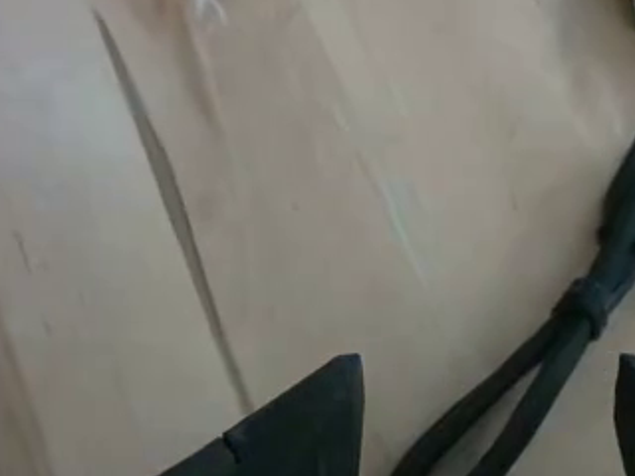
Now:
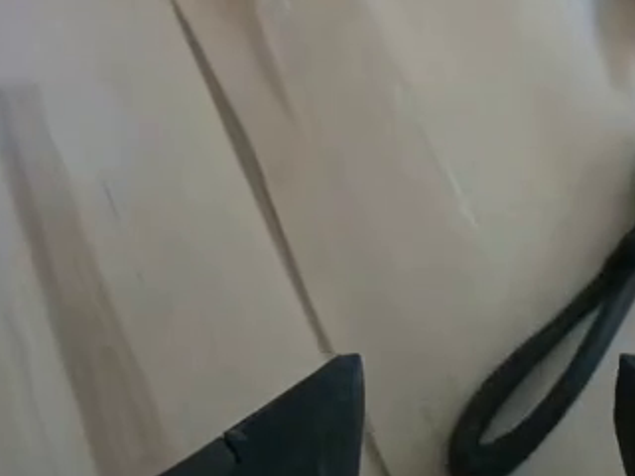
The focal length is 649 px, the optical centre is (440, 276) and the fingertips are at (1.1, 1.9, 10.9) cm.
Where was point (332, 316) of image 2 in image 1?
[255, 370]
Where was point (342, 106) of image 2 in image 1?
[277, 131]
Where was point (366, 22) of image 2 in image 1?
[308, 37]
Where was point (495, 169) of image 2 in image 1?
[441, 201]
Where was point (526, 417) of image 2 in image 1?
out of view
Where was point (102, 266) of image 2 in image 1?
[8, 321]
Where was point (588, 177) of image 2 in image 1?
[543, 208]
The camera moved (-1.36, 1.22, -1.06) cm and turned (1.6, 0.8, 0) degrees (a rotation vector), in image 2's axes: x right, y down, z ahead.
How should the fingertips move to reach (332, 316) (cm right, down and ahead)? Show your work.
In image 1: (255, 370)
Lens distortion: small
Corrected for the turn = (255, 370) rotated by (-1.6, -0.8, 0) degrees = (244, 389)
Shift in x = 244 - 332 = -88 px
Pixels from centre = 244 - 440 = -196 px
Depth = (focal length × move right - pixels from centre × move ahead) / shift = (649 × (-1.36) - (-196) × (-1.06)) / (-88) = (-882.64 - 207.76) / (-88) = -1090.4 / (-88) = 12.4 cm
Right of the camera = (x - centre x) × depth / focal length = (332 - 440) × 12.4 / 649 = -2.1 cm
Down from the camera = (y - centre y) × depth / focal length = (316 - 276) × 12.4 / 649 = 0.8 cm
From the fingertips = (right, down, depth) - fingertips = (-2.1, 0.8, 12.4) - (1.1, 1.9, 10.9) = (-3.2, -1.1, 1.5) cm
Would the fingertips close on that exact spot? no
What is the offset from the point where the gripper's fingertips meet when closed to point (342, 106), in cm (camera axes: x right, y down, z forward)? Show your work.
In image 1: (277, 131)
Lens distortion: small
Corrected for the turn = (277, 131) rotated by (-1.6, -0.8, 0) degrees = (268, 149)
Shift in x = 268 - 342 = -74 px
Pixels from centre = 268 - 440 = -172 px
Depth = (focal length × move right - pixels from centre × move ahead) / shift = (649 × (-1.36) - (-172) × (-1.06)) / (-74) = (-882.64 - 182.32) / (-74) = -1064.96 / (-74) = 14.4 cm
Right of the camera = (x - centre x) × depth / focal length = (342 - 440) × 14.4 / 649 = -2.2 cm
Down from the camera = (y - centre y) × depth / focal length = (106 - 276) × 14.4 / 649 = -3.8 cm
From the fingertips = (right, down, depth) - fingertips = (-2.2, -3.8, 14.4) - (1.1, 1.9, 10.9) = (-3.3, -5.7, 3.5) cm
Would the fingertips close on that exact spot? no
